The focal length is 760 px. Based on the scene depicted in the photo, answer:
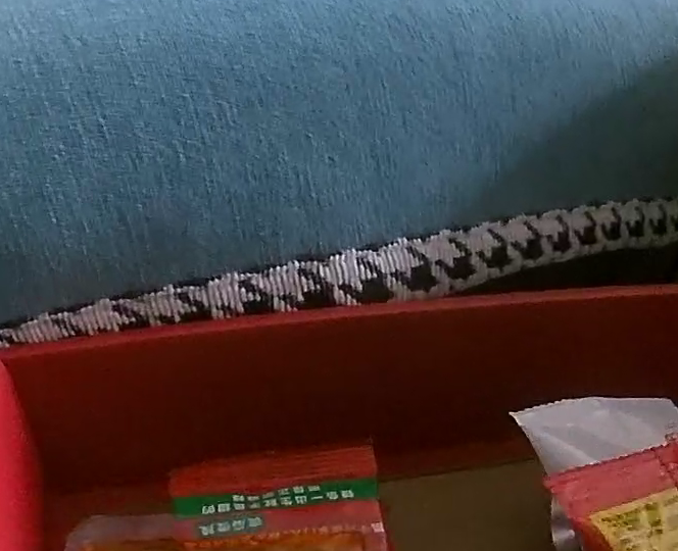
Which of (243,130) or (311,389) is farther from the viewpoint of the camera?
(311,389)

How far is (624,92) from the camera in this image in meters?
0.268

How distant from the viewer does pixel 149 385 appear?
0.217 m

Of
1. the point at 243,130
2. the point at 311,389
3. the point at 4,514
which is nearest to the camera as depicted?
the point at 4,514

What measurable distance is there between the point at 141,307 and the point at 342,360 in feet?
0.201

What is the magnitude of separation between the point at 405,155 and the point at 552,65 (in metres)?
0.068

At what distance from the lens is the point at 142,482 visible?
233 millimetres

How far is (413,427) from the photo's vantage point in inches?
9.75

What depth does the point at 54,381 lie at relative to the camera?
208 millimetres

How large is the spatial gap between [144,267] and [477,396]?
0.379 feet

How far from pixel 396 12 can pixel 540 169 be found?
74mm

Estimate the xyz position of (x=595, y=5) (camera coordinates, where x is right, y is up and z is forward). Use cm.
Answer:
(9.7, 10.4, 26.1)

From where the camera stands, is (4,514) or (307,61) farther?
(307,61)

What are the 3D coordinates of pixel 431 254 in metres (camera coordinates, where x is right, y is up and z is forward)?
(0.029, 0.007, 0.242)

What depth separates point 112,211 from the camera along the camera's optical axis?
7.73 inches

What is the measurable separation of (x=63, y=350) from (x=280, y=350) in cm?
6.3

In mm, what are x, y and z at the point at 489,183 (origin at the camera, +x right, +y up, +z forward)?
(50, 32, 249)

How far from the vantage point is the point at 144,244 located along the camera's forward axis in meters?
0.203

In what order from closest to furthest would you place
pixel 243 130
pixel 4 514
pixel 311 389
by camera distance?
pixel 4 514, pixel 243 130, pixel 311 389

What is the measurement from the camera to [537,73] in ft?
0.811

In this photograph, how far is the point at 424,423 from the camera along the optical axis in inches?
9.77

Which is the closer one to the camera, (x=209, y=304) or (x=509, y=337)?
(x=209, y=304)
